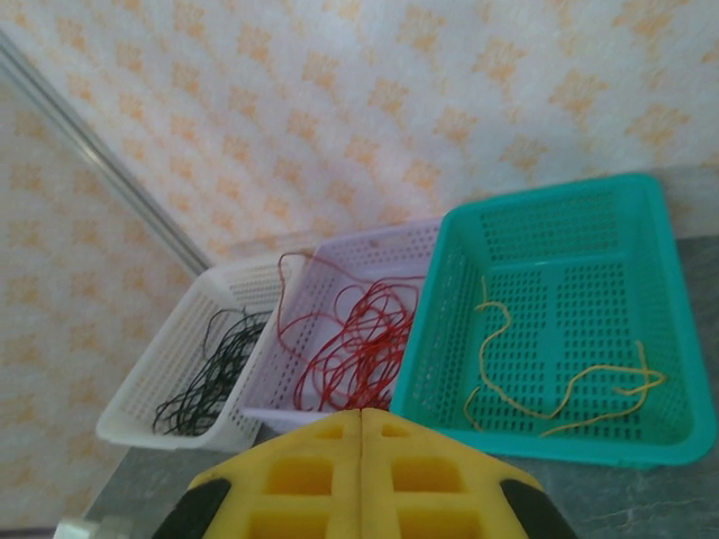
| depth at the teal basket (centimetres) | 59.6 |
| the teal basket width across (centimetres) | 26.6 |
